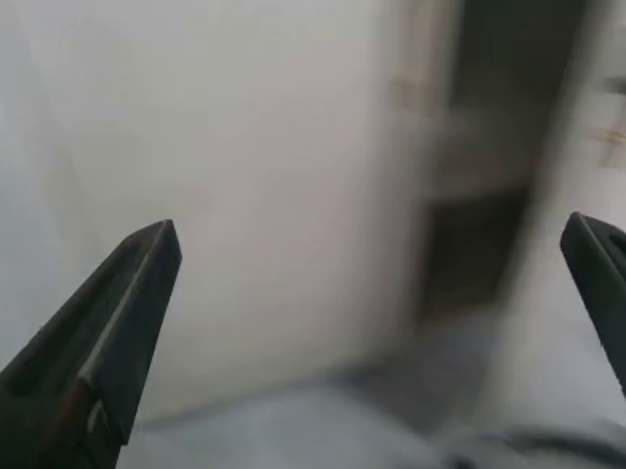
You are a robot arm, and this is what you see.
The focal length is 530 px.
Q: is the camera less than 130 centimeters away from point (x=88, y=252)
A: Yes
Q: is the camera less than 100 centimeters away from point (x=277, y=69)
A: Yes
Q: is the camera less than 60 centimeters away from point (x=396, y=460)
A: No
Q: is the camera less than 35 centimeters away from point (x=623, y=53)
A: No
Q: is the camera less than 40 centimeters away from point (x=431, y=397)
A: No
Q: is the camera less than 200 centimeters away from point (x=602, y=384)
A: Yes
